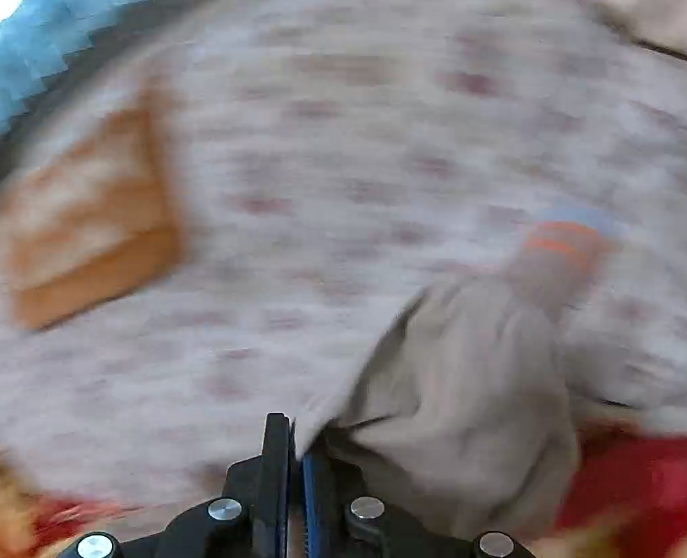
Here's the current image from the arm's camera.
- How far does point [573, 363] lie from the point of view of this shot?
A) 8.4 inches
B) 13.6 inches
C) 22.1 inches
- B) 13.6 inches
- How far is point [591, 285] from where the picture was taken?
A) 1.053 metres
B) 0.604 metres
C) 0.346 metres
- C) 0.346 metres
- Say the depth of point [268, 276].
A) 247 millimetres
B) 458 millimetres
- B) 458 millimetres
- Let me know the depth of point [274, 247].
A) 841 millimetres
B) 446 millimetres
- B) 446 millimetres
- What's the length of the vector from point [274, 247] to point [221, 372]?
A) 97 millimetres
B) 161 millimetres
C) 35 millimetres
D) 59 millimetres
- B) 161 millimetres
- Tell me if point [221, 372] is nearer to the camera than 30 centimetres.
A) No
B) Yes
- A) No
